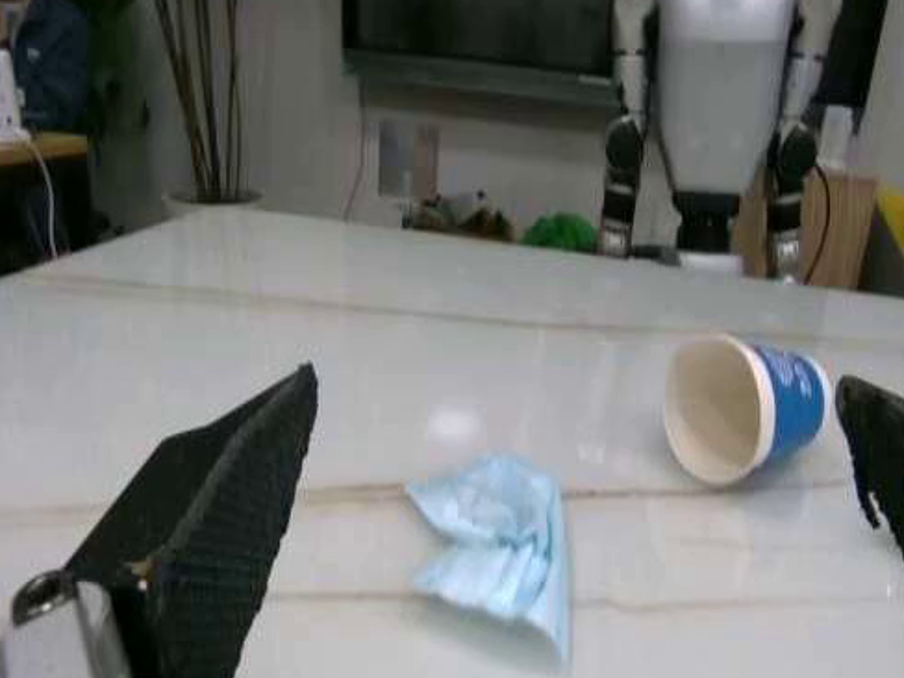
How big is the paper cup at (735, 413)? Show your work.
Real size ≈ 11.5 cm
Edges: (665, 396), (816, 434)
Apparent size = √((816 - 665)² + (434 - 396)²) = 156 px
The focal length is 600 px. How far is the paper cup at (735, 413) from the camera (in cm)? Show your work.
Distance from the camera = focal length × real size / apparent size = 600 × 11.5 / 156 = 44.2 cm
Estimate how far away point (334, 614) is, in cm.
31.6
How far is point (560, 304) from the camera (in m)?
0.745
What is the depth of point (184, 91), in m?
2.253
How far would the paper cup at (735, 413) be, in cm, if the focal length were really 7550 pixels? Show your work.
Distance from the camera = focal length × real size / apparent size = 7550 × 11.5 / 156 = 556.6 cm
